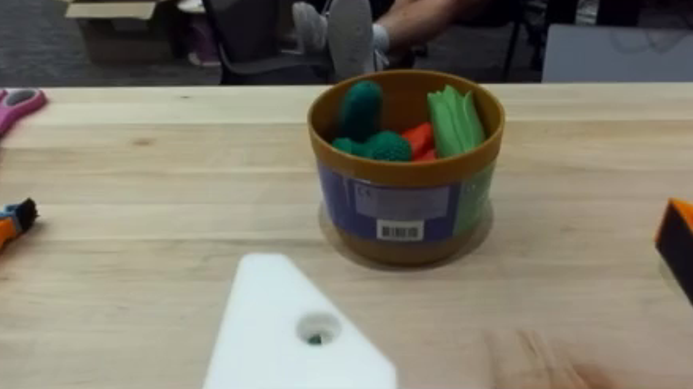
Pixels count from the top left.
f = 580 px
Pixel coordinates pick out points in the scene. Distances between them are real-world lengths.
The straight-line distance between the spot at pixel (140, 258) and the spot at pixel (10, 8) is 3954 mm.
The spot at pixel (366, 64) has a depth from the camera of 1438 mm.
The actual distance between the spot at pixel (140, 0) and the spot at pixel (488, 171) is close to 2900 mm.
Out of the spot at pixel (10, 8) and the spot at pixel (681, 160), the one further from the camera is the spot at pixel (10, 8).
